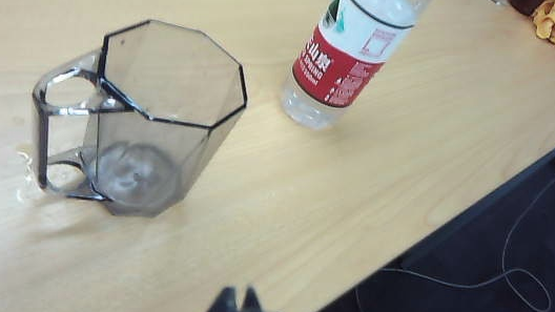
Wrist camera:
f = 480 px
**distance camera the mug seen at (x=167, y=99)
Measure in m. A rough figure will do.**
0.30 meters.

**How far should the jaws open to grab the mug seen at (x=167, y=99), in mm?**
92 millimeters.

